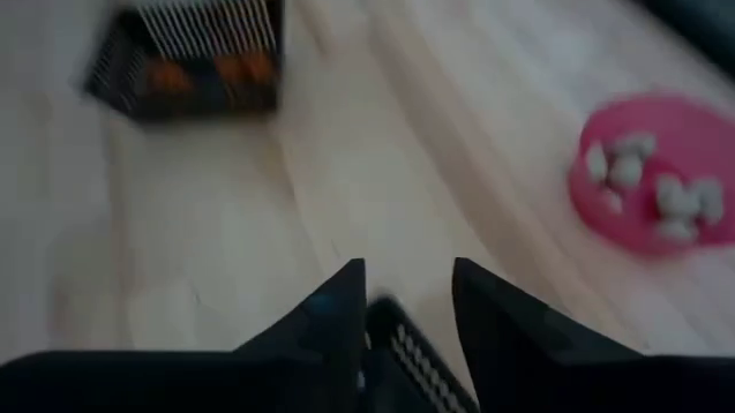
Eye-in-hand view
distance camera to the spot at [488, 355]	3.1 in
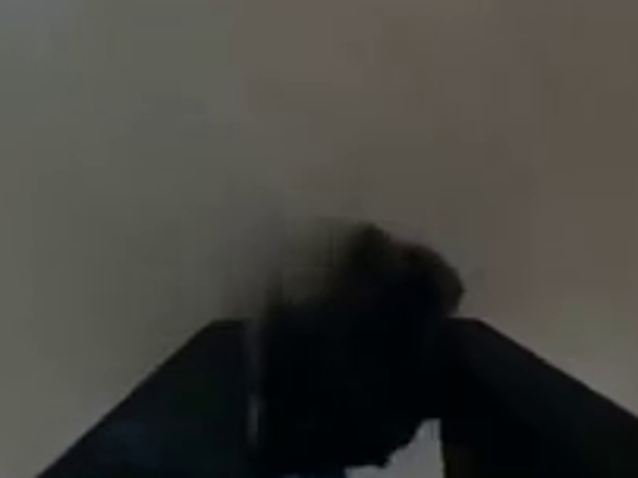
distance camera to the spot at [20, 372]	4.1 in
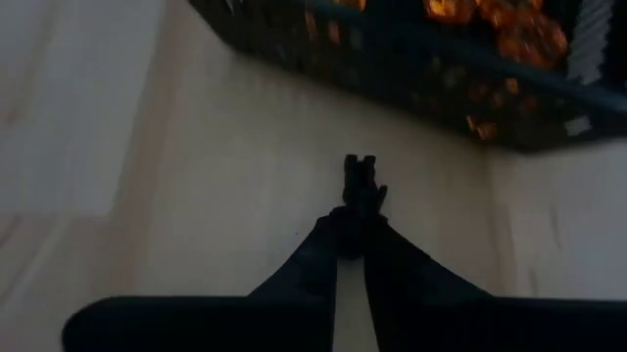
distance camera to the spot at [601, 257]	4.1 in
